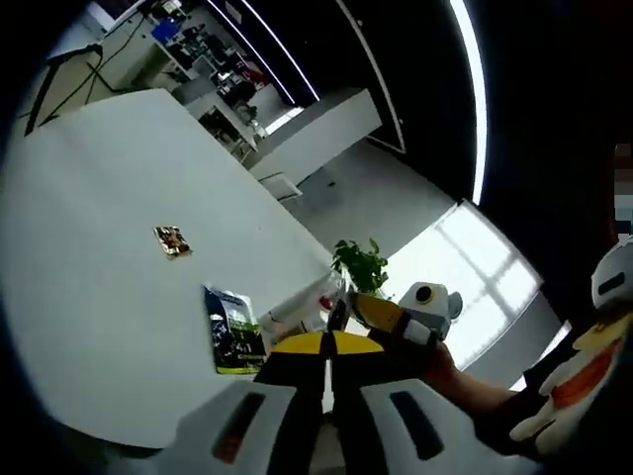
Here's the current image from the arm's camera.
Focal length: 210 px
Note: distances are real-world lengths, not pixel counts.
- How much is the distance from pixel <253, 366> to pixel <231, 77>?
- 5.23 m.
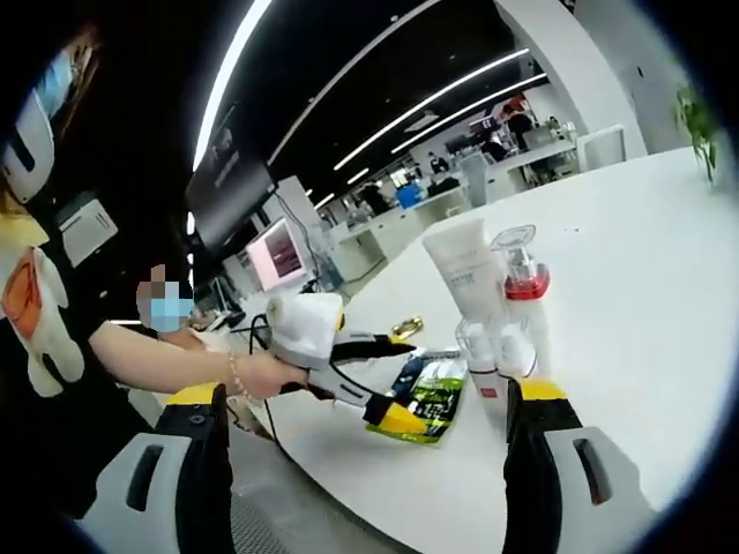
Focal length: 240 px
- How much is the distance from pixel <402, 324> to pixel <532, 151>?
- 3.02 m.
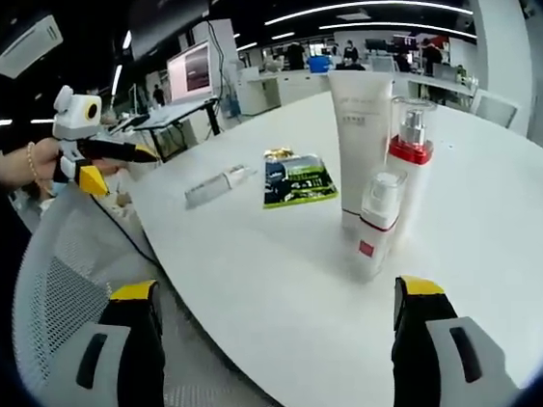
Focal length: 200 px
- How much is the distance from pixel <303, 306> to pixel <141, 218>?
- 0.37 m.
